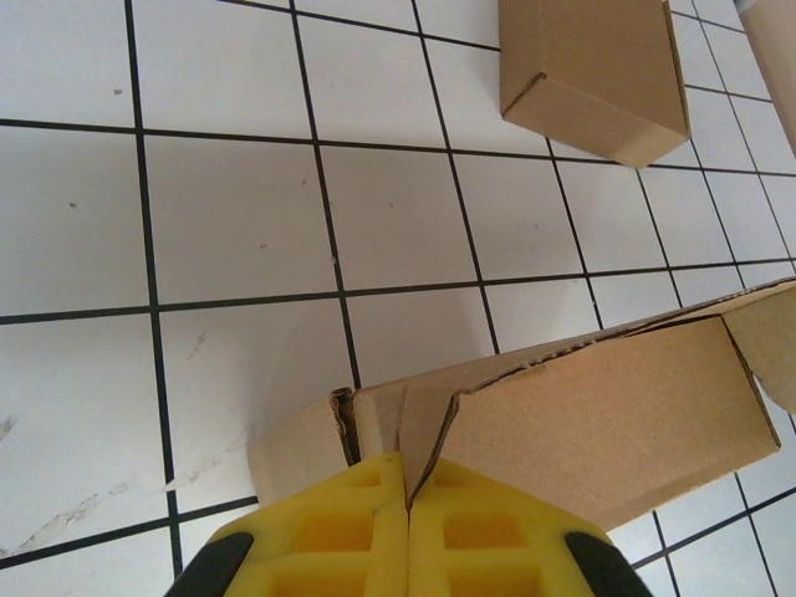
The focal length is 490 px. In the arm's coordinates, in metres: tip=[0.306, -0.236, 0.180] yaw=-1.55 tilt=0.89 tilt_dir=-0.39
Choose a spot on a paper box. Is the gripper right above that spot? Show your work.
Paper box: pixel (597, 417)
Where the gripper would land: (250, 473)
Offset right in the image ≈ 0.062 m
Offset up in the image ≈ 0.015 m
Image right, in the arm's axes = (cos(yaw), sin(yaw)) = (cos(-1.55), sin(-1.55)) = (0.021, -1.000)
Image up, in the arm's axes = (-sin(yaw), cos(yaw)) = (1.000, 0.021)
Move = offset right × image right + offset up × image up = 0.062 × (0.021, -1.000) + 0.015 × (1.000, 0.021) = (0.016, -0.062) m
Goal = tip + move = (0.306, -0.236) + (0.016, -0.062) = (0.322, -0.298) m
Distance to move = √(0.016² + (-0.062)²) = 0.064 m
Lined up (within 0.02 m)? 0.064 ≥ 0.02, so no
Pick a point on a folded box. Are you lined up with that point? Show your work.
Folded box: pixel (592, 69)
Where the gripper would land: (250, 473)
Offset right in the image ≈ 0.216 m
Offset up in the image ≈ 0.287 m
Image right, in the arm's axes = (cos(yaw), sin(yaw)) = (cos(-1.55), sin(-1.55)) = (0.021, -1.000)
Image up, in the arm's axes = (-sin(yaw), cos(yaw)) = (1.000, 0.021)
Move = offset right × image right + offset up × image up = 0.216 × (0.021, -1.000) + 0.287 × (1.000, 0.021) = (0.292, -0.210) m
Goal = tip + move = (0.306, -0.236) + (0.292, -0.210) = (0.598, -0.446) m
Distance to move = √(0.292² + (-0.210)²) = 0.360 m
Lined up (within 0.02 m)? 0.360 ≥ 0.02, so no
